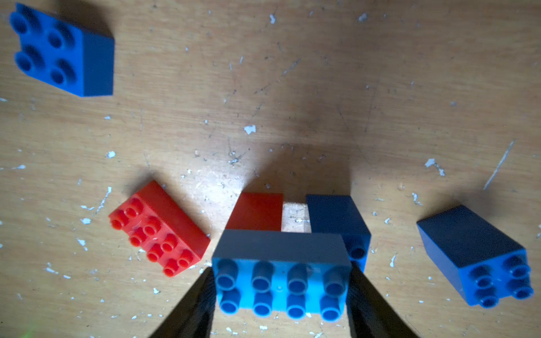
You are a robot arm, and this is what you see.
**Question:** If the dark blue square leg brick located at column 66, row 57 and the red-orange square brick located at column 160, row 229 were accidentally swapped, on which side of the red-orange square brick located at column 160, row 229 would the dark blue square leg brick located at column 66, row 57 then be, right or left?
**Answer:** right

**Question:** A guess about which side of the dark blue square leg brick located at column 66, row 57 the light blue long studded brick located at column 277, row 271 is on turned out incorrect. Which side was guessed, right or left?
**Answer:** left

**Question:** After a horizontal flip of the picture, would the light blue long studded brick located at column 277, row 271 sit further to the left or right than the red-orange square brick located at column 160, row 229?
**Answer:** left

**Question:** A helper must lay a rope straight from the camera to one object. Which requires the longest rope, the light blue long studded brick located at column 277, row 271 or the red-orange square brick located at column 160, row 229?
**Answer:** the red-orange square brick

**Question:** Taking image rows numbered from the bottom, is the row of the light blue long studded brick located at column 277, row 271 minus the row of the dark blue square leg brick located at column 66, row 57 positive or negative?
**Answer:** negative

